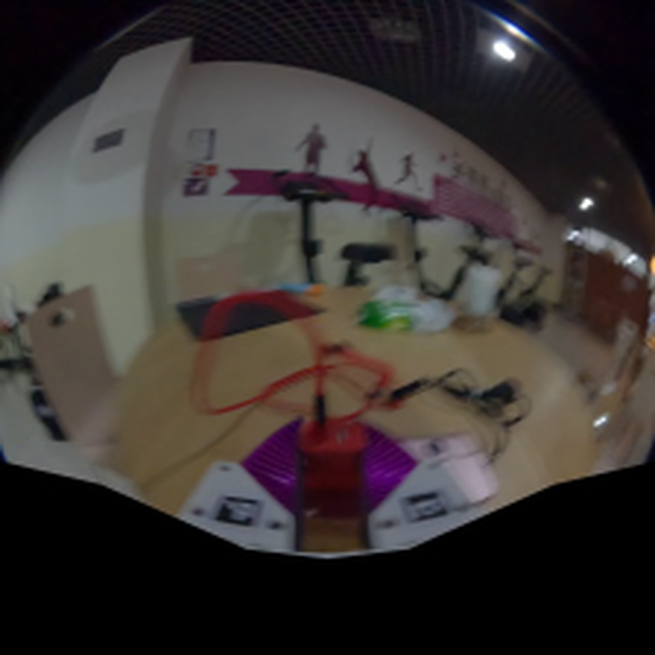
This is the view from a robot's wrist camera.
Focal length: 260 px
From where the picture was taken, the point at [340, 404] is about 29.5 centimetres away.
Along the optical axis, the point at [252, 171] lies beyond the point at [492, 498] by 150.3 centimetres.
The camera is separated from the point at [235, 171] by 159.7 centimetres.
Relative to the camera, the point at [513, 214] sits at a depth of 340.4 centimetres.
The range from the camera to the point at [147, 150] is 88.7 centimetres.
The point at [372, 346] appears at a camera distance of 45.7 centimetres.
